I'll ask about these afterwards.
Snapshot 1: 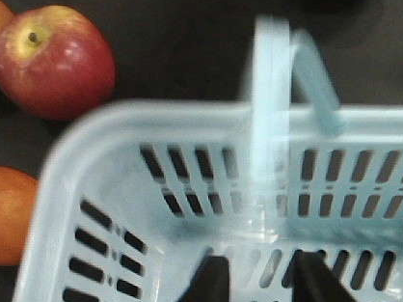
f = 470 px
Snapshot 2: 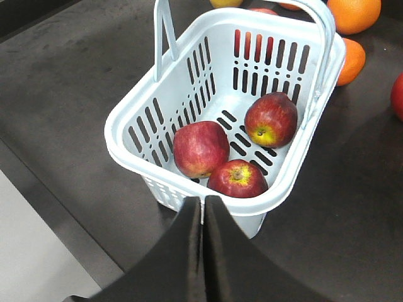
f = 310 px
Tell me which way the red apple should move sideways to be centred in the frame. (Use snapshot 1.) Right.
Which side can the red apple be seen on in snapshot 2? Right.
